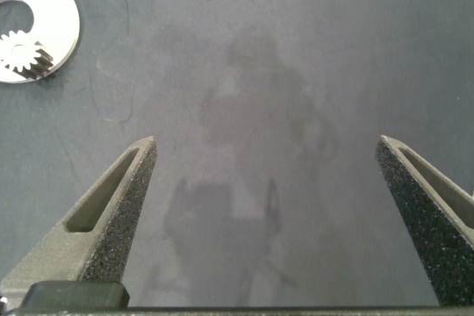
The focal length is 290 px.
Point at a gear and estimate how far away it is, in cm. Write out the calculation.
Position in the image: (28, 61)
Edges: (14, 71), (34, 40)
Span in the image = sqrt((34 - 14)**2 + (71 - 40)**2) = 37 px
True span ~ 3.8 cm
Distance = focal length * true span / span in the image = 290 * 3.8 / 37 = 29.8 cm
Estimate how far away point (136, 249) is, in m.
0.318
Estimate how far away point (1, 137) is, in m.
0.308
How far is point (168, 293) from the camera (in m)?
0.319
